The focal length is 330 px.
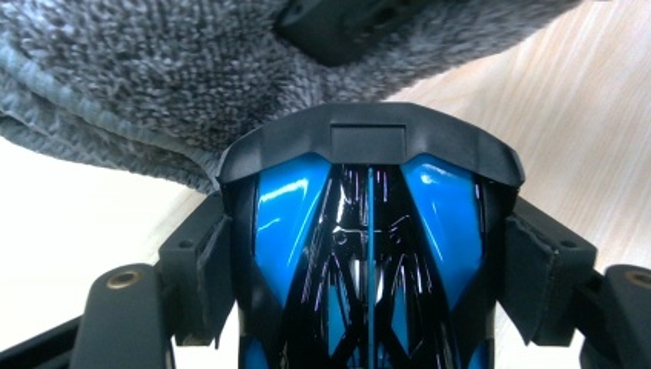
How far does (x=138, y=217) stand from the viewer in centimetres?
17.5

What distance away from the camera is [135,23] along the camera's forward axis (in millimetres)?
72

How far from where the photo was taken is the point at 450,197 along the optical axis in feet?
0.238

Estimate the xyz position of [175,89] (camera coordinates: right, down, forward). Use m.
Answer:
(-0.037, -0.024, 0.082)

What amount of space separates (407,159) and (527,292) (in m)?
0.037

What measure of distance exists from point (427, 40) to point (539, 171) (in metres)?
0.146

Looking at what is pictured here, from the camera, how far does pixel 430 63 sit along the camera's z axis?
0.094 m

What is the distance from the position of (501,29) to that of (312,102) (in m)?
0.054

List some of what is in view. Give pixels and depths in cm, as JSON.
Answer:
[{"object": "cloth", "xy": [154, 85], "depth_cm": 7.9}]

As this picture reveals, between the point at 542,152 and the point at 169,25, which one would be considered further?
the point at 542,152

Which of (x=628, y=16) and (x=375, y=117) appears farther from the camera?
(x=628, y=16)

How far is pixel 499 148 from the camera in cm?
7.2

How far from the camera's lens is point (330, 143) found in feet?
0.235

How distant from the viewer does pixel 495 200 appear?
0.241 feet

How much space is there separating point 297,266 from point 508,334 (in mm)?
144

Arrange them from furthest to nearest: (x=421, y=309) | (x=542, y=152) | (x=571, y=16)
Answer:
(x=571, y=16) → (x=542, y=152) → (x=421, y=309)

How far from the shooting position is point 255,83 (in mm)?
93

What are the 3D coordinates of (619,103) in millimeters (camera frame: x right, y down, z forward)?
(187, -51, 210)
